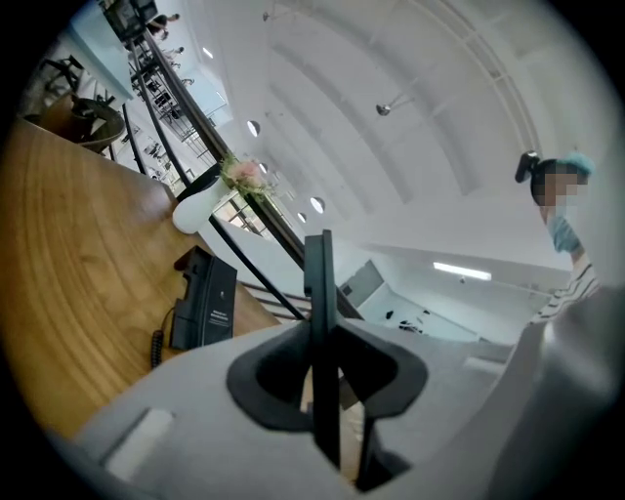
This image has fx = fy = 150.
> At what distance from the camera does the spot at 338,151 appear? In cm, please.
360.5
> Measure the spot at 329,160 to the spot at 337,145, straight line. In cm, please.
59.1
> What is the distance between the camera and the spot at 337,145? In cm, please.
349.1
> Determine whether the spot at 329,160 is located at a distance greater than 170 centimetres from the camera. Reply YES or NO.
YES.
